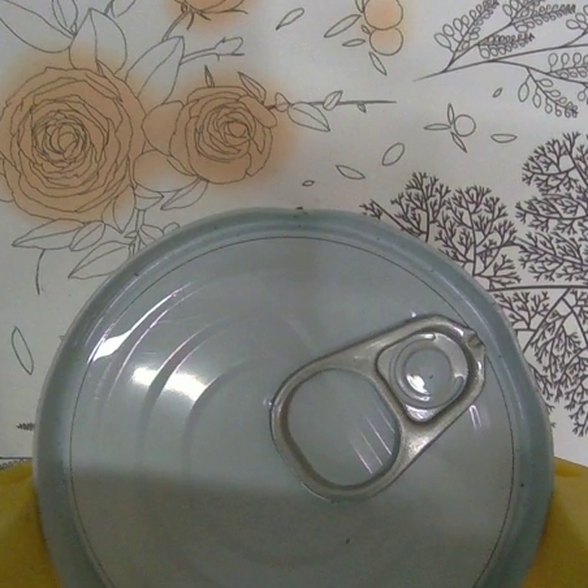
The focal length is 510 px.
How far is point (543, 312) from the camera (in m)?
0.134
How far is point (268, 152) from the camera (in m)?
0.134
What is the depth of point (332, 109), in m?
0.134
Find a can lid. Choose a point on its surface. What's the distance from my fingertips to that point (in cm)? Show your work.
Where the fingertips would meet: at (285, 479), depth: about 9.3 cm
Can lid: at (292, 406), depth: about 7.7 cm
Ahead = object depth - fingertip depth = 7.7 - 9.3 = -1.6 cm
Right of the fingertips: about 0.1 cm
Down from the fingertips: about -1.7 cm
Straight-line distance = sqrt(ahead^2 + right^2 + down^2) = sqrt((-1.6)^2 + 0.1^2 + (-1.7)^2) = 2.3 cm
